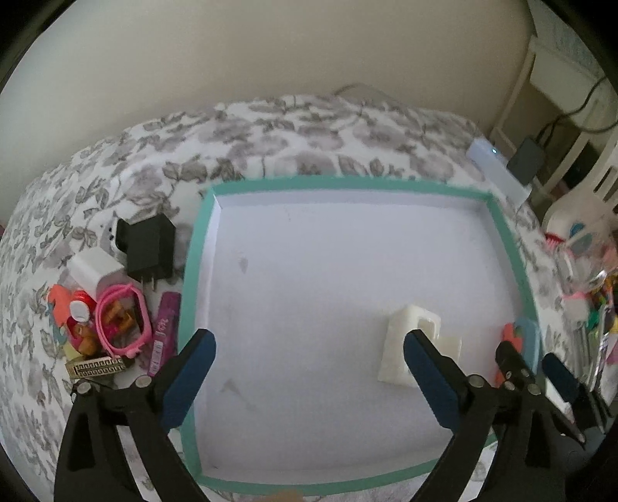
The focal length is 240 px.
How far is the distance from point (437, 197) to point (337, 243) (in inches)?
4.78

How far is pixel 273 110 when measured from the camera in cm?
30.1

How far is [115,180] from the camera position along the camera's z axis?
0.244 m

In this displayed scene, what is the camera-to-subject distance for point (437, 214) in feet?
0.706

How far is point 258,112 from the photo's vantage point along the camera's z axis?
30.0 cm

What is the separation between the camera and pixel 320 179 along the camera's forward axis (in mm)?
196

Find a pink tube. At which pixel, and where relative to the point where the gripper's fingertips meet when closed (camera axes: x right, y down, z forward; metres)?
[164,332], offset (-0.112, 0.018, 0.026)

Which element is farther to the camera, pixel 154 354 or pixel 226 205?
pixel 226 205

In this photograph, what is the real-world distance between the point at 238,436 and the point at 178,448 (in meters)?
0.057

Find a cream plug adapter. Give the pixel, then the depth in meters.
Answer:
(398, 343), 0.136 meters

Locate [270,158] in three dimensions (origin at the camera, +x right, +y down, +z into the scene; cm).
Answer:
(-4.1, -11.8, 24.2)

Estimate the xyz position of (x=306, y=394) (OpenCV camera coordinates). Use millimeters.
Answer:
(-1, 89, 147)

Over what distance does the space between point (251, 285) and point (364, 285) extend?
0.289 feet

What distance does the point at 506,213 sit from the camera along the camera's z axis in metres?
0.230

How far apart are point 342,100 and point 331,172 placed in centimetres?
19.5

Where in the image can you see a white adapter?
(96, 272)

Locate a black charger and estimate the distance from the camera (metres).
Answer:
(148, 247), 0.169 metres

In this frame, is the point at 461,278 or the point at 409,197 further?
the point at 409,197

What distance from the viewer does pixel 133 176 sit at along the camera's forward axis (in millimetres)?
244

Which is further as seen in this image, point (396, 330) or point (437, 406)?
point (396, 330)

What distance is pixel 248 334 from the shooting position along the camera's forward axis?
0.165 metres
